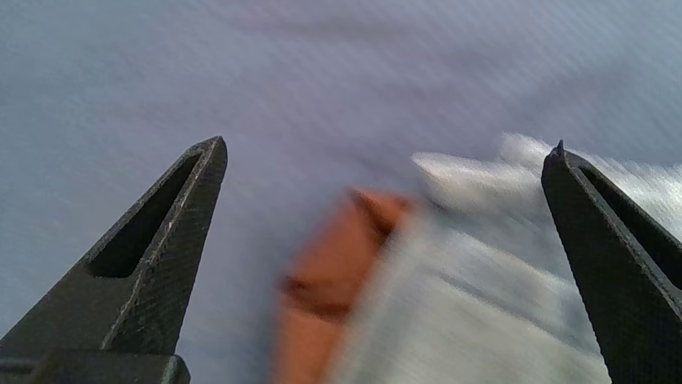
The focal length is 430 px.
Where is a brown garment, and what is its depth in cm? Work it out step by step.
Pixel: (322, 286)
Endpoints: (292, 271), (354, 302)
Size in pixels = sqrt((354 - 292)^2 + (302 - 271)^2) = 69 px
Physical size ≈ 2.5 cm
Depth = focal length * physical size / size in pixels = 430 * 2.5 / 69 = 15.6 cm
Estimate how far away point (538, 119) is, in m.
0.214
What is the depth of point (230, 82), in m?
0.179
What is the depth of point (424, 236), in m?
0.172
